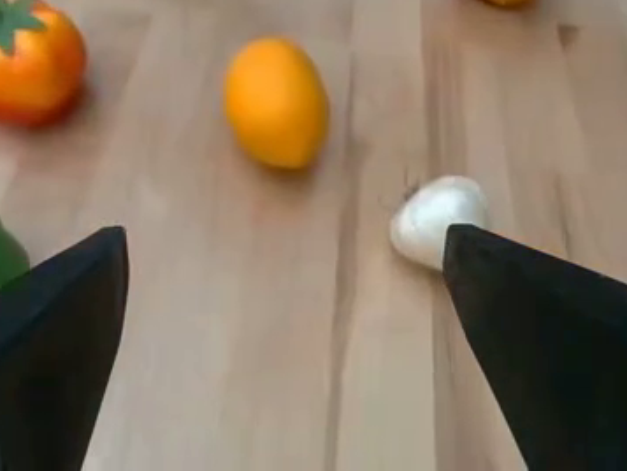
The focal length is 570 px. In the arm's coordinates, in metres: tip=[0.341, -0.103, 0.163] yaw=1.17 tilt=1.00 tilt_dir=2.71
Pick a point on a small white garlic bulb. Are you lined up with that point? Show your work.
Small white garlic bulb: at (446, 204)
Spot straight below the gripper: (238, 442)
Offset right in the image: about 0.095 m
Offset up in the image: about 0.093 m
Image right, in the arm's axes = (cos(yaw), sin(yaw)) = (cos(1.17), sin(1.17)) = (0.390, 0.921)
Image up, in the arm's axes = (-sin(yaw), cos(yaw)) = (-0.921, 0.390)
Move = offset right * image right + offset up * image up = 0.095 * (0.390, 0.921) + 0.093 * (-0.921, 0.390) = (-0.049, 0.124) m
New position = tip + move = (0.341, -0.103) + (-0.049, 0.124) = (0.292, 0.021) m
Length of the move = sqrt((-0.049)^2 + 0.124^2) = 0.133 m
Lined up (within 0.02 m)? 0.133 >= 0.02, so no
